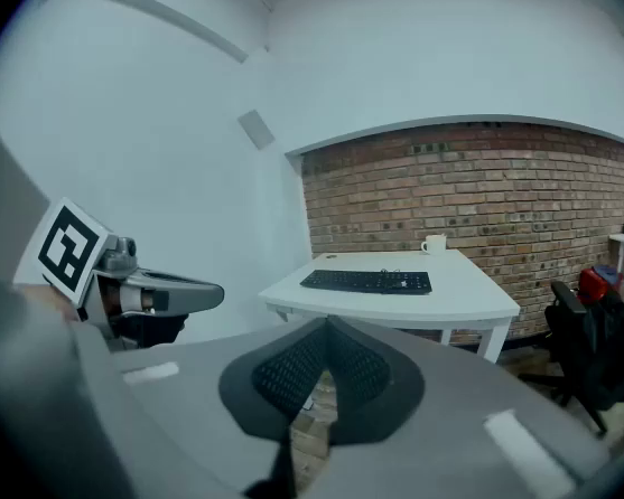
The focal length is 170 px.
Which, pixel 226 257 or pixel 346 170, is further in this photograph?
pixel 346 170

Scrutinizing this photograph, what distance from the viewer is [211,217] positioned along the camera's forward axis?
0.710m

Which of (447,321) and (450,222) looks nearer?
(447,321)

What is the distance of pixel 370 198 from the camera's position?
0.893 m

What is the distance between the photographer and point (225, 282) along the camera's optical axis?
2.514 feet

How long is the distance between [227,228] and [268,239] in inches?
9.98

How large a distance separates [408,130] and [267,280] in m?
1.150

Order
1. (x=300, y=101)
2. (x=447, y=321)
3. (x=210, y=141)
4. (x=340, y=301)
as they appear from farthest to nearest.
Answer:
1. (x=300, y=101)
2. (x=210, y=141)
3. (x=340, y=301)
4. (x=447, y=321)

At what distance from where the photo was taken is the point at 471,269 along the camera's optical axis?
47.5 centimetres

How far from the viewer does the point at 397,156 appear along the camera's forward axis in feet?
2.505

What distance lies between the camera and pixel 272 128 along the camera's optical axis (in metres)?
0.846

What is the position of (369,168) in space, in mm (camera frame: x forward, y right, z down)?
(854, 315, -456)

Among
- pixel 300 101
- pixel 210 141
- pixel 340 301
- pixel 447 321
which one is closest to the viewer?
pixel 447 321

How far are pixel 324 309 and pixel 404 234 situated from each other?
65.2cm

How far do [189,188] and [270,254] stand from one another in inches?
21.30

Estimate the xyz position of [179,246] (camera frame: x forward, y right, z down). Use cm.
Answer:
(60.0, -53.1, -0.4)

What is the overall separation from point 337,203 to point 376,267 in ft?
1.593

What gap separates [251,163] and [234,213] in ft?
1.011

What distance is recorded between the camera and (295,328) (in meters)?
0.096

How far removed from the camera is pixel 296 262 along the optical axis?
1045 mm

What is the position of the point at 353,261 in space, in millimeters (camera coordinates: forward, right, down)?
(847, 210, 61)

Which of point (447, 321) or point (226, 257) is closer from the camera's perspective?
point (447, 321)

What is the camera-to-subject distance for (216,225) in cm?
73.3
